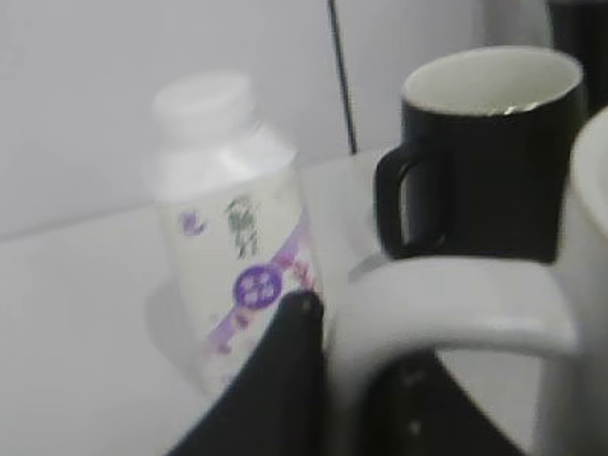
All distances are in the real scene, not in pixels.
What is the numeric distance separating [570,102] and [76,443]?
242mm

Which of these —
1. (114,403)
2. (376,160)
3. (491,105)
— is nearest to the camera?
(114,403)

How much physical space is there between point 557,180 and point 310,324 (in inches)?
9.34

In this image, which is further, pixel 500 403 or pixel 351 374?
pixel 500 403

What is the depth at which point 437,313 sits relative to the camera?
0.300 ft

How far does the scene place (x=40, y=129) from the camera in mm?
445

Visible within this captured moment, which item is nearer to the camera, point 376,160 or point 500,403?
point 500,403

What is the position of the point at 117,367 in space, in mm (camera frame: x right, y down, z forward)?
(-82, 60, 341)

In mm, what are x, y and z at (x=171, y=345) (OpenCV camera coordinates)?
(-60, 52, 347)

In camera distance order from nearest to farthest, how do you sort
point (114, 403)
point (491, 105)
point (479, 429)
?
point (479, 429), point (114, 403), point (491, 105)

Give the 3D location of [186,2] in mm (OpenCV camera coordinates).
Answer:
(-69, -132, 429)

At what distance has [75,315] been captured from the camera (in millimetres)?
383

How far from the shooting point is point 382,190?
1.021 ft

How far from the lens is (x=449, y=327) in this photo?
0.09m

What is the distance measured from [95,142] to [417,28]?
21.3cm

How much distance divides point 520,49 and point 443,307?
0.29 metres

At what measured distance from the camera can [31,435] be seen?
1.033ft

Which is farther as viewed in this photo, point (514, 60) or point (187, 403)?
point (514, 60)

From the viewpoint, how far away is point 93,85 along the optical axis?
0.44 metres

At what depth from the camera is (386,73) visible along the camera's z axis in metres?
0.47

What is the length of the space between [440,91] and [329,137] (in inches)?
5.46

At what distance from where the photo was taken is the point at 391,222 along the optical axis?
0.32 m

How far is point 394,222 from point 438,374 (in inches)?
8.88
